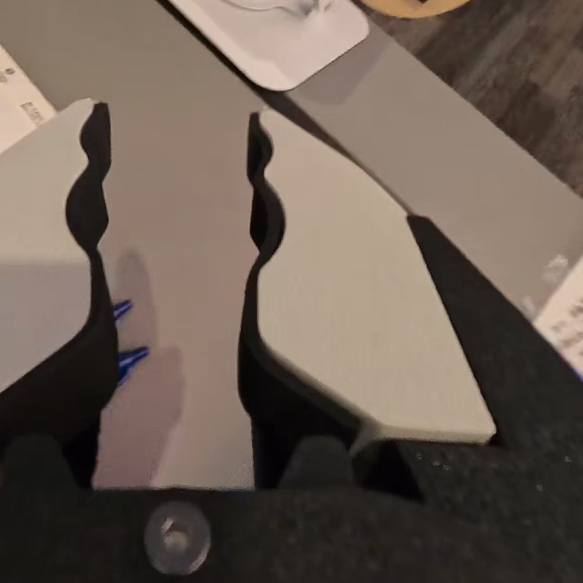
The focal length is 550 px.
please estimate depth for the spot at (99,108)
110mm
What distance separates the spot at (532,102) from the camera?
1857mm
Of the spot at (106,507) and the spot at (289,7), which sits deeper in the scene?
the spot at (289,7)
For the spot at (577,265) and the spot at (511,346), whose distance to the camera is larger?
the spot at (577,265)
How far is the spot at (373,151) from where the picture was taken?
449mm
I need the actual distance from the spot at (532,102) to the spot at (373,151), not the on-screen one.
1654mm
